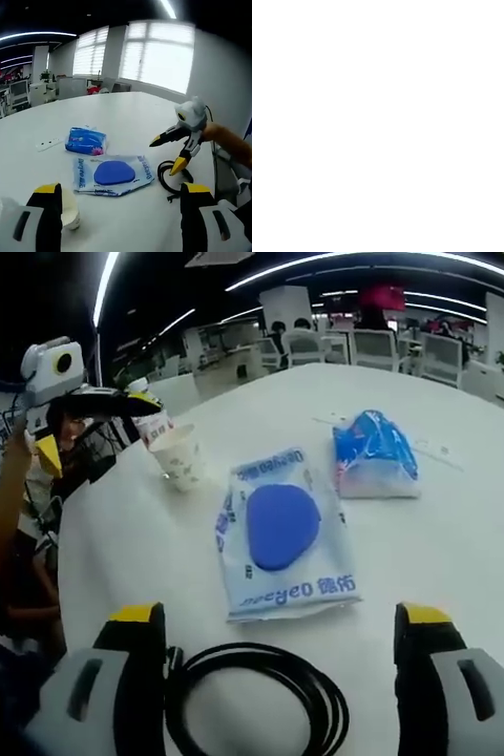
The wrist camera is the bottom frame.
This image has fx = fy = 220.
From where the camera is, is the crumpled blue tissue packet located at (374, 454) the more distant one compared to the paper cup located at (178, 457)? No.
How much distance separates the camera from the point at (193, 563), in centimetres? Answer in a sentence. Relative to the camera, the point at (193, 563) sits at a depth of 22.8 centimetres.
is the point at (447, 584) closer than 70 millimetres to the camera No.
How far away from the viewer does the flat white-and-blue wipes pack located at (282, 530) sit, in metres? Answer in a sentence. The flat white-and-blue wipes pack located at (282, 530) lies at roughly 0.211 metres from the camera.
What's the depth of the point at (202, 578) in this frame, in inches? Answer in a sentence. Relative to the camera, the point at (202, 578) sits at a depth of 8.4 inches.
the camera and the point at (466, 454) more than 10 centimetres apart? Yes.
